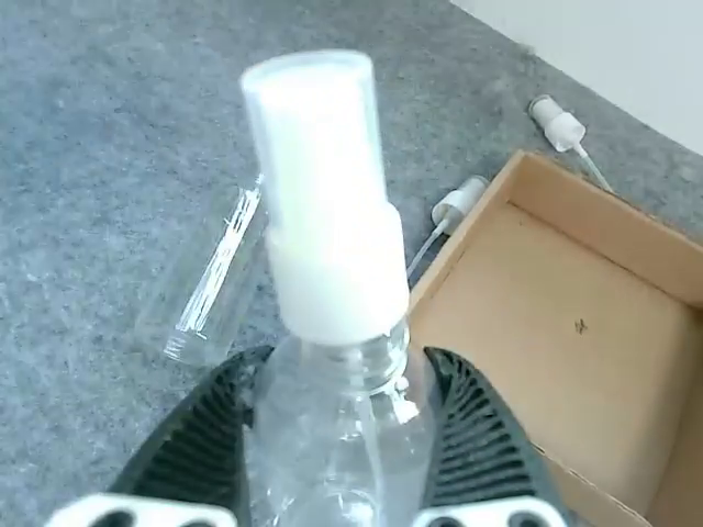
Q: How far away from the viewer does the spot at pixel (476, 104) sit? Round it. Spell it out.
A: Fifteen inches
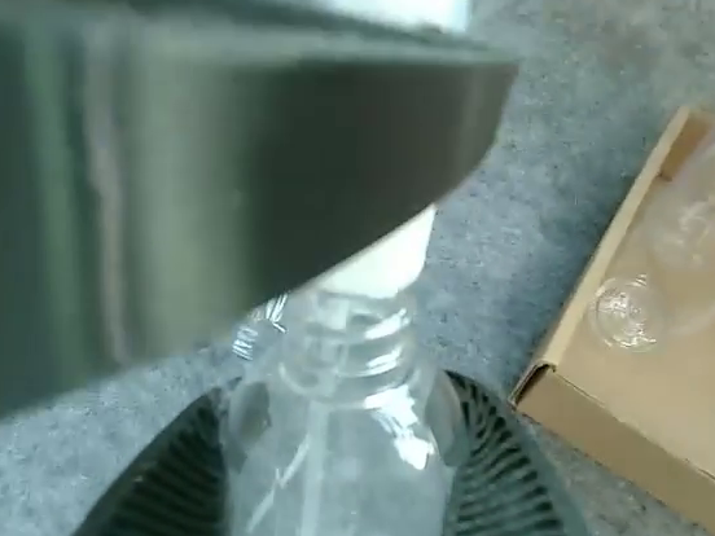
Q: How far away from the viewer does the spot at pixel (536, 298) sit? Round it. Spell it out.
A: Ten inches
